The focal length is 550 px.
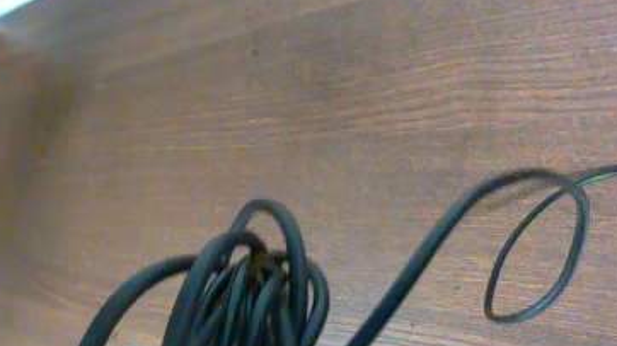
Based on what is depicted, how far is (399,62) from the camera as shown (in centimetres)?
39.8

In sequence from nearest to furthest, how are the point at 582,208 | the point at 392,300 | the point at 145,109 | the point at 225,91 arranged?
the point at 582,208 < the point at 392,300 < the point at 225,91 < the point at 145,109

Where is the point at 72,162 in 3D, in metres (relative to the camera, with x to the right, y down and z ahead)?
(-0.285, -0.012, 0.638)

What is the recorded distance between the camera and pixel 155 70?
567mm

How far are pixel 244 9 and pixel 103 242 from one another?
28.7cm

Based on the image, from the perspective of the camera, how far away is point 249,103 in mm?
478

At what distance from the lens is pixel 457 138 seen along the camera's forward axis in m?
0.364

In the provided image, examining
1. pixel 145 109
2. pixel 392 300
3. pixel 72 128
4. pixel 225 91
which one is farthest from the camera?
pixel 72 128

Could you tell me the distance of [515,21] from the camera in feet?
1.166

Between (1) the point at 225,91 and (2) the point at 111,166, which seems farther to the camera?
(2) the point at 111,166

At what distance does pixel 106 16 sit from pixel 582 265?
56.4 centimetres

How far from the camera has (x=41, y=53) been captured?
73.4 cm

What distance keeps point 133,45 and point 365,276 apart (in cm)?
38.2

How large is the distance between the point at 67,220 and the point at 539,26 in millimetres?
525

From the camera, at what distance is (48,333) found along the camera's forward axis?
0.614 meters

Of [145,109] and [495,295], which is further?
[145,109]

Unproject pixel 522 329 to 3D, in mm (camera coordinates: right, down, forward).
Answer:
(118, 88, 323)

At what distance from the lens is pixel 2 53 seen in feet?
2.680

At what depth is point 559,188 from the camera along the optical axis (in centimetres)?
32.5

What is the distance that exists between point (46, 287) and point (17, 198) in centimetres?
15.2

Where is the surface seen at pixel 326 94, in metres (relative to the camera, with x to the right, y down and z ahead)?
(0.012, -0.060, 0.431)

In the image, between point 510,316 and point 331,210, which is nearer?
point 510,316

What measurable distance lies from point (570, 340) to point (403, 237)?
11.0 centimetres
